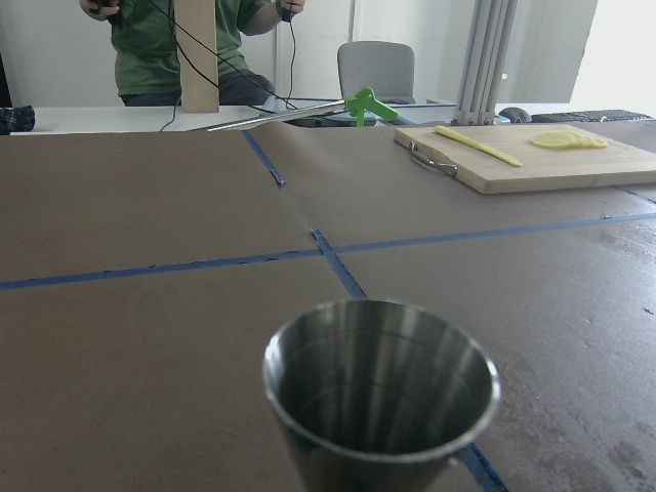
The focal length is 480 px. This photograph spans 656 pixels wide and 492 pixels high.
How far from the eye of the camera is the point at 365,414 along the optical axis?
0.17 meters

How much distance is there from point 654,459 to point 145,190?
45.7 cm

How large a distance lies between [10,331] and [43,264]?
80 mm

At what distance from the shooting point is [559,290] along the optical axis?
13.99 inches

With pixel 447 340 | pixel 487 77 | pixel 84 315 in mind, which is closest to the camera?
pixel 447 340

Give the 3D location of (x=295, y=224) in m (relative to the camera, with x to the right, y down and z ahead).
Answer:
(-0.030, -0.022, 0.432)

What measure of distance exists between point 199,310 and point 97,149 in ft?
1.28

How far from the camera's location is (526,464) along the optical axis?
0.710 feet

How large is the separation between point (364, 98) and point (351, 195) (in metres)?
0.62

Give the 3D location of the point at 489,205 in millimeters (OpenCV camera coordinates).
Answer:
(169, -45, 499)

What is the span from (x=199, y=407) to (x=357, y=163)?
0.42 m

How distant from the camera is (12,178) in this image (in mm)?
492

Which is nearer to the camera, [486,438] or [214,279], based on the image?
[486,438]

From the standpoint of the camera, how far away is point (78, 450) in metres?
0.21

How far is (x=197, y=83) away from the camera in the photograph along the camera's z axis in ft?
3.97

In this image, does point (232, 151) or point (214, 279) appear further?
point (232, 151)

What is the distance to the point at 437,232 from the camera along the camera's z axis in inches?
17.14

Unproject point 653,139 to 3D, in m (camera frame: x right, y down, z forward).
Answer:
(0.565, -0.189, 0.825)

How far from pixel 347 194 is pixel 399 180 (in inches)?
3.12

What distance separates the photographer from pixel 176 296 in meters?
0.32

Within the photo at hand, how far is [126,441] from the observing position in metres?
0.21

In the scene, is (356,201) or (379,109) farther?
(379,109)

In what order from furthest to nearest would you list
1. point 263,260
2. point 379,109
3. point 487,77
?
1. point 379,109
2. point 487,77
3. point 263,260
